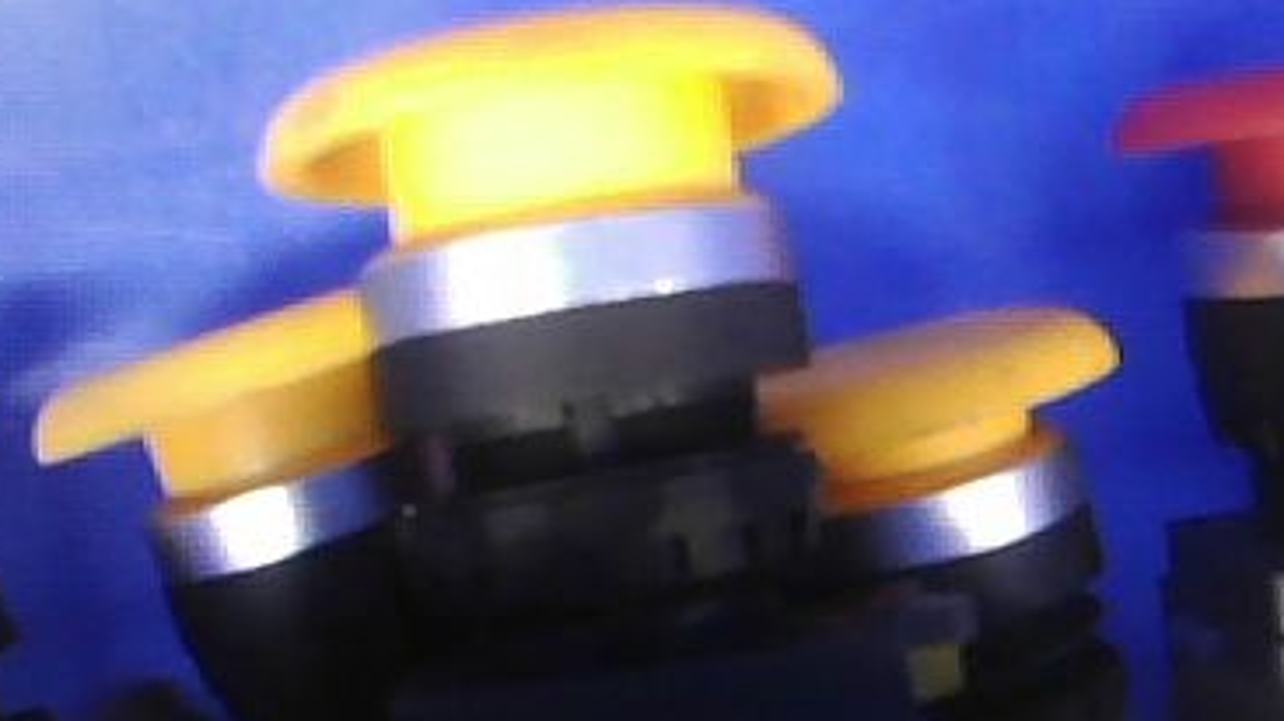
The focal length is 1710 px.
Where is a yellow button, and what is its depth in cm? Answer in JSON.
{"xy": [624, 106], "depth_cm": 10.5}
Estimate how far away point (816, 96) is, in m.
0.11
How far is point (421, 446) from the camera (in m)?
0.11
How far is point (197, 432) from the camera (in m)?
0.13
